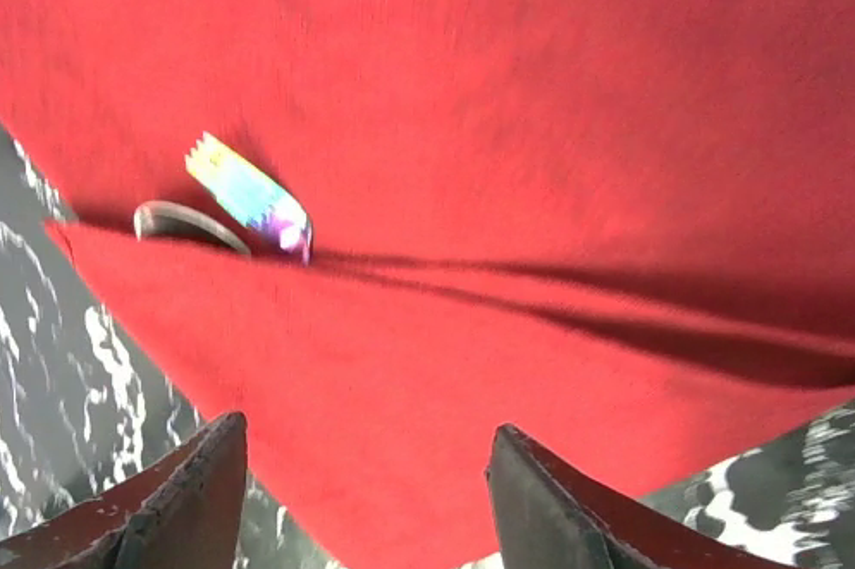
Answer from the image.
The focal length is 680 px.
My fingers vs the cloth located at [596, 164]: how far apart, left to right? Report lengths in cm. Positive means right. +7.7
What is the projected distance from the fingertips to the cloth located at [596, 164] along the approach direction? Report lengths in cm. 10.6
